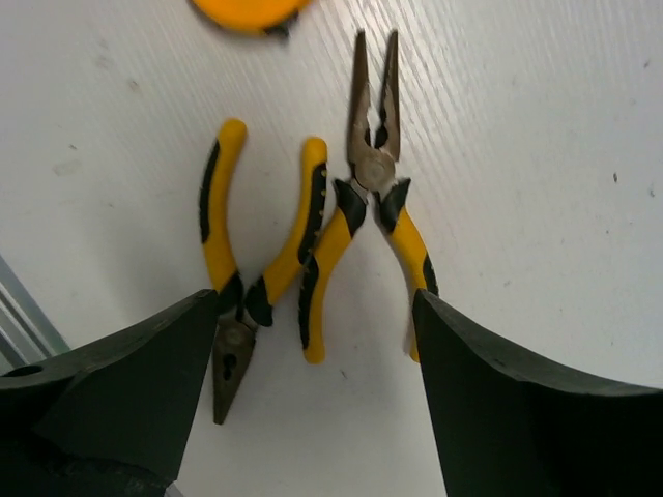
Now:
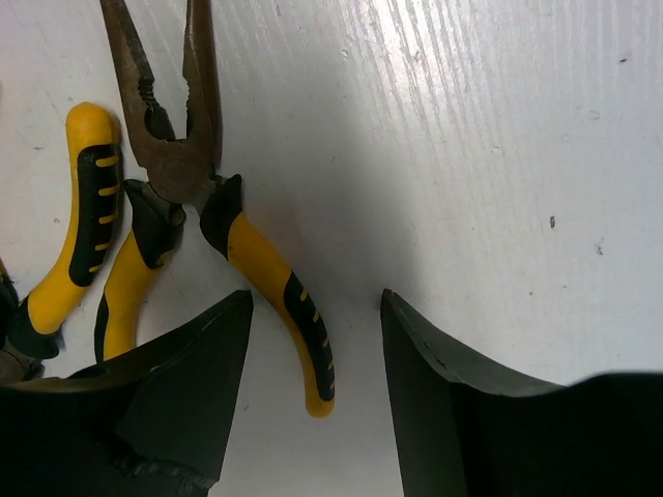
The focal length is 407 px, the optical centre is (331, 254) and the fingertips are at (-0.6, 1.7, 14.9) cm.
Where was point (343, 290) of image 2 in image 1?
[476, 248]
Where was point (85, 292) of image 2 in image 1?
[301, 267]
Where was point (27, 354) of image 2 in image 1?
[259, 323]
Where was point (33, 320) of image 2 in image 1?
[268, 294]
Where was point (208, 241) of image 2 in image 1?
[377, 225]
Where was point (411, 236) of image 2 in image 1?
[518, 202]
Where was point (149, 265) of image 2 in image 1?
[351, 236]
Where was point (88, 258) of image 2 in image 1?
[308, 241]
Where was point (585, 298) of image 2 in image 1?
[647, 230]
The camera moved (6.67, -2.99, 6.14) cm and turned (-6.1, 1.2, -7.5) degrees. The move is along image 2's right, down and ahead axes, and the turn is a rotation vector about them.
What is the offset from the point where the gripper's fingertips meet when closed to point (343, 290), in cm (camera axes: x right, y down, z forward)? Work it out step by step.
Match in image 1: (476, 248)
Lens distortion: small
With the camera's turn undone = (476, 248) rotated by (6.1, -1.2, 7.5) degrees = (470, 223)
Parallax in x = 470 - 343 = 127 px
Pixels from centre = 470 - 331 = 139 px
Depth = (focal length * move right - pixels from centre * move ahead) / parallax = (407 * 6.67 - 139 * 6.14) / 127 = (2714.69 - 853.46) / 127 = 1861.23 / 127 = 14.7 cm
Right of the camera = (x - centre x) * depth / focal length = (343 - 331) * 14.7 / 407 = 0.4 cm
Down from the camera = (y - centre y) * depth / focal length = (290 - 254) * 14.7 / 407 = 1.3 cm
From the fingertips = (right, down, depth) - fingertips = (0.4, 1.3, 14.7) - (-0.6, 1.7, 14.9) = (1.0, -0.4, -0.2) cm
Is that point where the fingertips would close? yes
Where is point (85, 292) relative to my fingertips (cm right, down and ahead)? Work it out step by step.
Match in image 1: (301, 267)
Lens distortion: small
With the camera's turn undone = (301, 267) rotated by (6.1, -1.2, 7.5) degrees = (294, 219)
Parallax in x = 294 - 85 = 209 px
Pixels from centre = 294 - 331 = -37 px
Depth = (focal length * move right - pixels from centre * move ahead) / parallax = (407 * 6.67 - (-37) * 6.14) / 209 = (2714.69 - (-227.18)) / 209 = 2941.87 / 209 = 14.1 cm
Right of the camera = (x - centre x) * depth / focal length = (85 - 331) * 14.1 / 407 = -8.5 cm
Down from the camera = (y - centre y) * depth / focal length = (292 - 254) * 14.1 / 407 = 1.3 cm
From the fingertips = (right, down, depth) - fingertips = (-8.5, 1.3, 14.1) - (-0.6, 1.7, 14.9) = (-7.9, -0.4, -0.8) cm
Is that point where the fingertips would close? no
